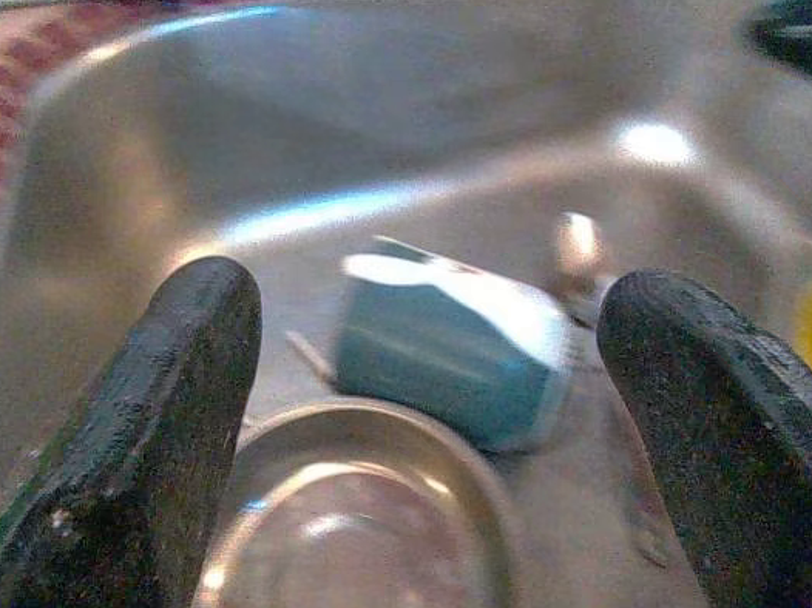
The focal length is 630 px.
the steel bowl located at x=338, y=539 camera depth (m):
0.249
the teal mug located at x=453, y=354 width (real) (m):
0.067
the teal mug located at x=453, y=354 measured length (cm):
10.0
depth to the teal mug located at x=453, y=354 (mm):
258
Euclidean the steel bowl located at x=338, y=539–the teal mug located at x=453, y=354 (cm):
8.7
